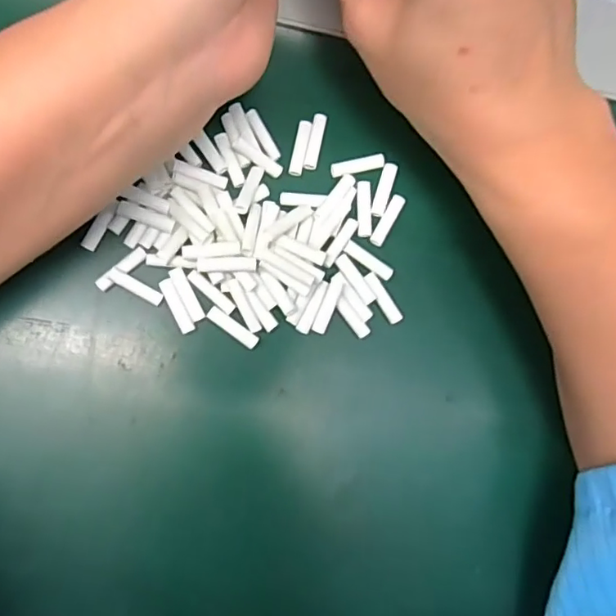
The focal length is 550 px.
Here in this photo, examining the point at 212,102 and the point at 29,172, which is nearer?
the point at 29,172

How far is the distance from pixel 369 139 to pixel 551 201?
78 mm

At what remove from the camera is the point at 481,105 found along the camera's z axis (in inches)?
7.15

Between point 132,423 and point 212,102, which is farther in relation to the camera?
point 132,423

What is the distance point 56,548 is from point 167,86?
17.2cm

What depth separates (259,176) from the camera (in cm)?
22.4

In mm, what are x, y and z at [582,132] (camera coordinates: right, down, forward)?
(88, -57, 187)

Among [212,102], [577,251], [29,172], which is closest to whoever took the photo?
[29,172]

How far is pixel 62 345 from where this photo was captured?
20.6 centimetres

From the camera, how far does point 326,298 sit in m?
0.22

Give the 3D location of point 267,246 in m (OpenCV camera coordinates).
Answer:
(-0.017, -0.025, 0.217)

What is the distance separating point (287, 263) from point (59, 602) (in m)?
0.15

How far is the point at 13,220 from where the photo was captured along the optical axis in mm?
157

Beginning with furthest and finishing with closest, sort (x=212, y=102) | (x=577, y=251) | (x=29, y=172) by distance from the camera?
(x=577, y=251) → (x=212, y=102) → (x=29, y=172)

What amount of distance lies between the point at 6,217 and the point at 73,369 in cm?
7.3

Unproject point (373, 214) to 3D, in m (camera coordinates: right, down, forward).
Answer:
(0.027, -0.039, 0.234)

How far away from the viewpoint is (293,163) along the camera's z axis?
227 millimetres

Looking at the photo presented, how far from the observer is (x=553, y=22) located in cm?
17.7

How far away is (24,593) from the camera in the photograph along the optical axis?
197 millimetres

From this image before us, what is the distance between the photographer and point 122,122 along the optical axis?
0.512 ft

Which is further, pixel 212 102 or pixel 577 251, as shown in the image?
pixel 577 251

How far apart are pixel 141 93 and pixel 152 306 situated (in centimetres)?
8.6
